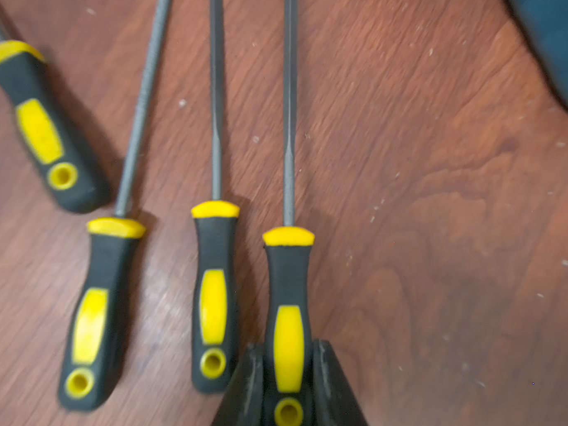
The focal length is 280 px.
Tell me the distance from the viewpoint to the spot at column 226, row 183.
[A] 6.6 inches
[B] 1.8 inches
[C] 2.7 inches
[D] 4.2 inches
[D] 4.2 inches

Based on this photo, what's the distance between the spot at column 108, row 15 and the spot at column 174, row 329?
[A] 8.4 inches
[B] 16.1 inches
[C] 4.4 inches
[C] 4.4 inches

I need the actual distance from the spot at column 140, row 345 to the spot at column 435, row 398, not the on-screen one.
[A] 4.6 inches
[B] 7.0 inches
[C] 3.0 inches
[A] 4.6 inches

